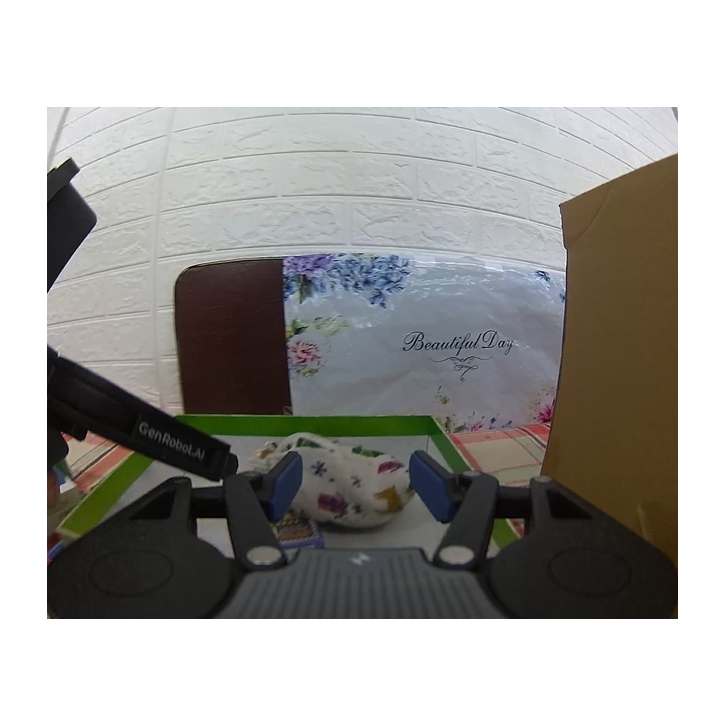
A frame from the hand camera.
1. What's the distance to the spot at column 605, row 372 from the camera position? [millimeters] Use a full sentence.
The z-distance from the camera to the spot at column 605, row 372 is 169 millimetres.
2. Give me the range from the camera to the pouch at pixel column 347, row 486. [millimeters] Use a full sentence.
Relative to the camera, the pouch at pixel column 347, row 486 sits at a depth of 230 millimetres.
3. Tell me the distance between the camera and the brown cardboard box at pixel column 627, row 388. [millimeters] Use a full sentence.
The brown cardboard box at pixel column 627, row 388 lies at roughly 144 millimetres from the camera.
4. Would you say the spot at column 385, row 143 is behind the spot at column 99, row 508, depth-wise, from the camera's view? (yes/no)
yes
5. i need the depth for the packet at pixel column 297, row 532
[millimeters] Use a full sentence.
Relative to the camera, the packet at pixel column 297, row 532 sits at a depth of 214 millimetres.
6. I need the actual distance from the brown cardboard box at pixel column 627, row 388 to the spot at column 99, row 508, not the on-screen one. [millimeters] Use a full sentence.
The spot at column 99, row 508 lies at a distance from the brown cardboard box at pixel column 627, row 388 of about 355 millimetres.
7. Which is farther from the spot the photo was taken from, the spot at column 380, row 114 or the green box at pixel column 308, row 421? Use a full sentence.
Out of the spot at column 380, row 114 and the green box at pixel column 308, row 421, the one further from the camera is the spot at column 380, row 114.
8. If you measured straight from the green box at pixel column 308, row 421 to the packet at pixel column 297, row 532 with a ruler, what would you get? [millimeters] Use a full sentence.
From the green box at pixel column 308, row 421 to the packet at pixel column 297, row 532 it is 125 millimetres.
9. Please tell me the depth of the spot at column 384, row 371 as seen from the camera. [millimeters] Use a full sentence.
The depth of the spot at column 384, row 371 is 439 millimetres.
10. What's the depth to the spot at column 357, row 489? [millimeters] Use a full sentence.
The depth at the spot at column 357, row 489 is 227 millimetres.
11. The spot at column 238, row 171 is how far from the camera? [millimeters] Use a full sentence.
From where the picture was taken, the spot at column 238, row 171 is about 395 millimetres away.
